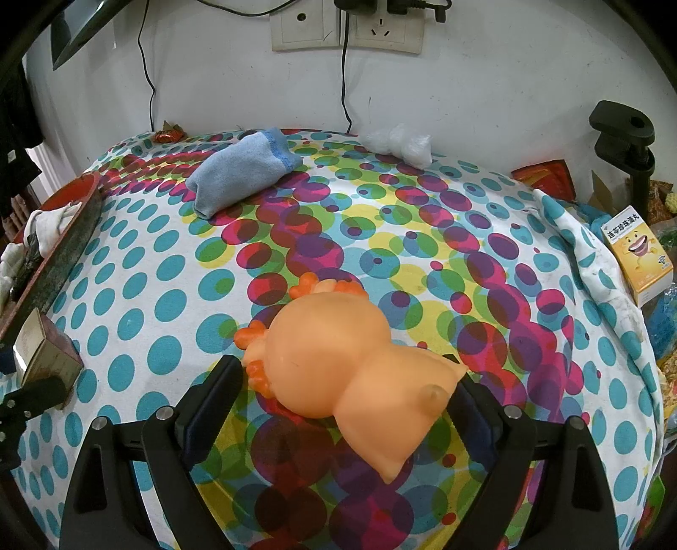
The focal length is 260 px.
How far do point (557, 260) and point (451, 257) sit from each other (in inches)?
3.92

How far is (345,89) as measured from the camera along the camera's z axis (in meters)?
0.234

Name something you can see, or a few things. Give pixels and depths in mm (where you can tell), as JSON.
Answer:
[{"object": "rolled blue cloth", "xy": [241, 169], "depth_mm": 176}, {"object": "orange rubber toy", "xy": [339, 364], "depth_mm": 76}, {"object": "yellow carton", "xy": [639, 254]}, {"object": "black clamp", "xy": [626, 136]}, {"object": "white plastic wad", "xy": [398, 142], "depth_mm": 213}]

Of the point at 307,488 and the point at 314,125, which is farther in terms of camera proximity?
the point at 314,125

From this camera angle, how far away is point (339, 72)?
0.219 meters

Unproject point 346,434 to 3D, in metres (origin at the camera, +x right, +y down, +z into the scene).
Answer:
(0.003, 0.046, 0.072)

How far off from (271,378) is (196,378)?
0.198ft

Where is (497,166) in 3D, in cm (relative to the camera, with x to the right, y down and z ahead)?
(19.0, -14.3, 24.2)

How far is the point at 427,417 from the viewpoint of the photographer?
0.064 metres

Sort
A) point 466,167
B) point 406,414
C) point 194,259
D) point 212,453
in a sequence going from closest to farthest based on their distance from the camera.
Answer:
1. point 406,414
2. point 212,453
3. point 194,259
4. point 466,167

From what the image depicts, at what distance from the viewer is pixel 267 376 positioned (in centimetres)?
8.3

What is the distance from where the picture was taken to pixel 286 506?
0.078m

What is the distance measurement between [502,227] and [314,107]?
0.824 feet

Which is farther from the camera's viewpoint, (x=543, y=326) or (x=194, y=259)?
(x=194, y=259)

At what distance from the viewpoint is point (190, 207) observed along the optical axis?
0.198 meters

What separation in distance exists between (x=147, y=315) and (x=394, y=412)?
0.154m

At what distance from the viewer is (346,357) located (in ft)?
0.252

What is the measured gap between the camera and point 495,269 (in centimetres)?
15.4
